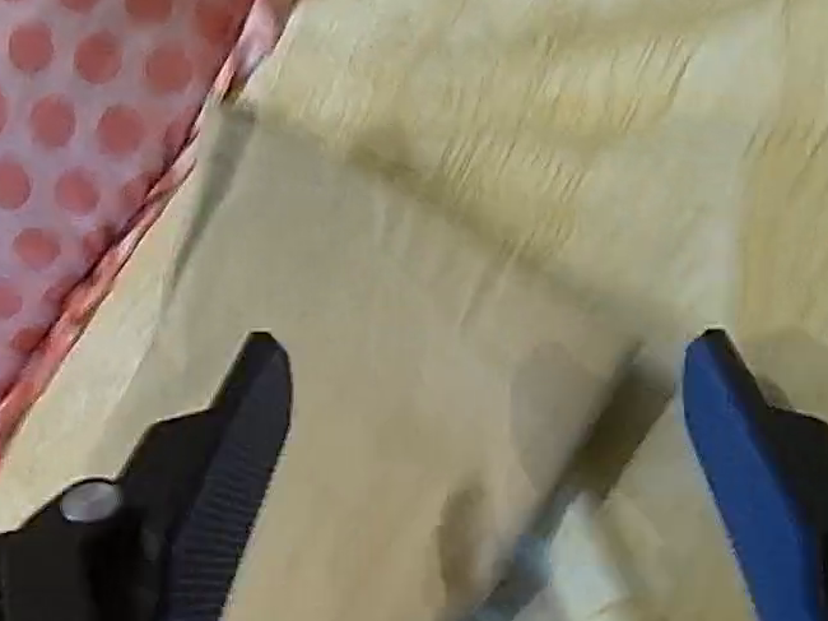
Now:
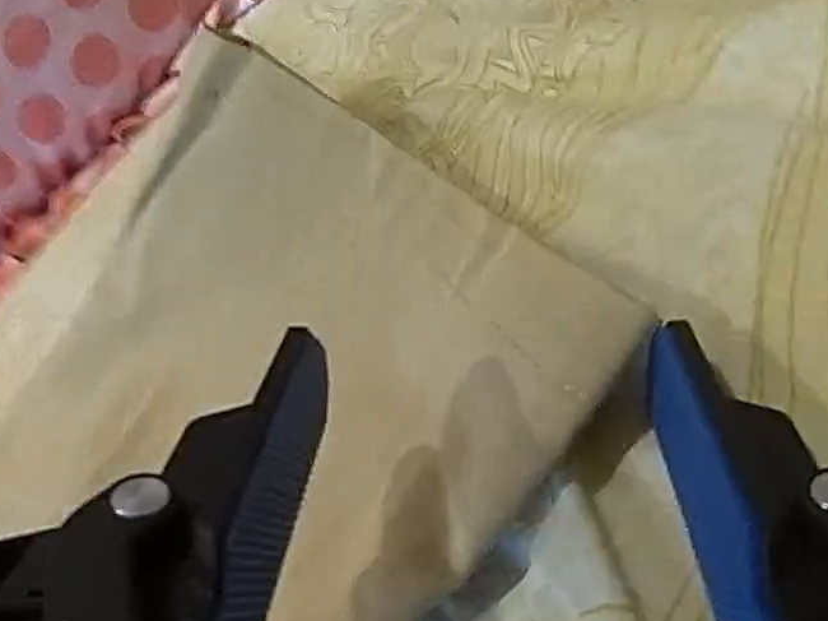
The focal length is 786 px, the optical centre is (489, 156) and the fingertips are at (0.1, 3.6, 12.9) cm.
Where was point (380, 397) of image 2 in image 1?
[406, 429]
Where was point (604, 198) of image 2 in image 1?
[594, 220]
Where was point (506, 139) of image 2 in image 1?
[502, 171]
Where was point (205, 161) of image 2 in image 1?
[231, 218]
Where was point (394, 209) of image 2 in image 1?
[403, 252]
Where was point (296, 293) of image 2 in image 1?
[326, 341]
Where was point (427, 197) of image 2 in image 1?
[431, 237]
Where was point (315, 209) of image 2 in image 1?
[335, 259]
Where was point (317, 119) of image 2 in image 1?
[327, 169]
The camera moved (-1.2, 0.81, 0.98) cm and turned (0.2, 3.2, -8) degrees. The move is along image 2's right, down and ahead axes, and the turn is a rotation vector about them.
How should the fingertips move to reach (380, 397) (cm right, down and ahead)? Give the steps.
Same point in image 1: (406, 429)
Lens distortion: small
Corrected for the turn = (406, 429) rotated by (-0.2, -3.2, 8) degrees = (323, 417)
Disparity in x = 323 − 380 = -57 px
Pixels from centre = 323 − 489 = -166 px
Depth = (focal length × move right − pixels from centre × move ahead) / disparity = (786 × (-1.2) − (-166) × 0.98) / (-57) = (-943.2 − (-162.68)) / (-57) = -780.52 / (-57) = 13.7 cm
Right of the camera ≈ -2.0 cm
Down from the camera ≈ 4.4 cm
Offset = (right, down, depth) − fingertips = (-2.0, 4.4, 13.7) − (0.1, 3.6, 12.9) = (-2.1, 0.8, 0.8) cm
If I closed now, would that point be between the fingertips? maybe
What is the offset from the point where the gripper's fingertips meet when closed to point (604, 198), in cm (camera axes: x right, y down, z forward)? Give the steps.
Same point in image 1: (594, 220)
Lens distortion: small
Corrected for the turn = (594, 220) rotated by (-0.2, -3.2, 8) degrees = (540, 233)
Disparity in x = 540 − 604 = -64 px
Pixels from centre = 540 − 489 = 51 px
Depth = (focal length × move right − pixels from centre × move ahead) / disparity = (786 × (-1.2) − 51 × 0.98) / (-64) = (-943.2 − 49.98) / (-64) = -993.18 / (-64) = 15.5 cm
Right of the camera = (x − centre x) × depth / focal length = (604 − 489) × 15.5 / 786 = 2.3 cm
Down from the camera = (y − centre y) × depth / focal length = (198 − 156) × 15.5 / 786 = 0.8 cm
Offset = (right, down, depth) − fingertips = (2.3, 0.8, 15.5) − (0.1, 3.6, 12.9) = (2.2, -2.8, 2.6) cm
If I closed now, would that point be between the fingertips? no
